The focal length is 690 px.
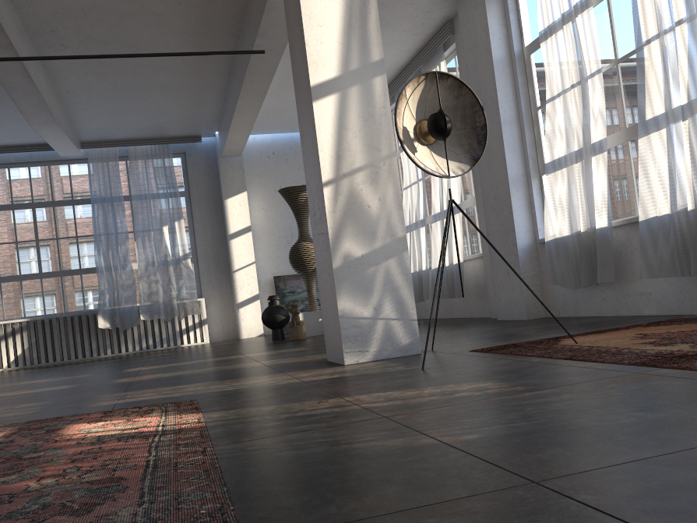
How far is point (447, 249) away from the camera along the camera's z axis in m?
9.69

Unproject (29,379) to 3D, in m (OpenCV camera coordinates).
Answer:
(-3.82, 1.41, 8.30)

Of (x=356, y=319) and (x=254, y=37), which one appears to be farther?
(x=254, y=37)

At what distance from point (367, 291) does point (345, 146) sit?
42.0 inches

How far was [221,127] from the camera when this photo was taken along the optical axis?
12521 mm

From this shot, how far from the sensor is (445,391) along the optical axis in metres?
2.99

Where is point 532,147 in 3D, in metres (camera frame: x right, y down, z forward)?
(2.05, -1.27, 7.68)

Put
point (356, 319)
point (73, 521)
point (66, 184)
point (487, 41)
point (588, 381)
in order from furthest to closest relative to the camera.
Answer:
point (66, 184), point (487, 41), point (356, 319), point (588, 381), point (73, 521)

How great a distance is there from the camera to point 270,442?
2338 mm

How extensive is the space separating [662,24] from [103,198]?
33.8 feet

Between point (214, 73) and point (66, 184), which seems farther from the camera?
point (66, 184)

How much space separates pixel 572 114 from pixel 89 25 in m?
5.50

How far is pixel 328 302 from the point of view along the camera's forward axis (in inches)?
205

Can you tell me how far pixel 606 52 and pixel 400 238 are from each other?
9.66ft

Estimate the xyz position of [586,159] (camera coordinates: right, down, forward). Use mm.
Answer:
(2260, -970, 6549)

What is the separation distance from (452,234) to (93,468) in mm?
7689

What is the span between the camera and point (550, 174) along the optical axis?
7.05 meters

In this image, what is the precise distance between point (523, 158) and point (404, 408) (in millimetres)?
5622

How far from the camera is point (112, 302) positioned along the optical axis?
1260 cm

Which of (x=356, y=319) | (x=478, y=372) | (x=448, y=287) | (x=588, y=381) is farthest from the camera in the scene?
(x=448, y=287)

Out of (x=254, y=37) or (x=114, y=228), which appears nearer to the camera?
(x=254, y=37)

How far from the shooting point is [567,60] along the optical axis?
6.84 m

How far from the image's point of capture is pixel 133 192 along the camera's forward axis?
12982 millimetres
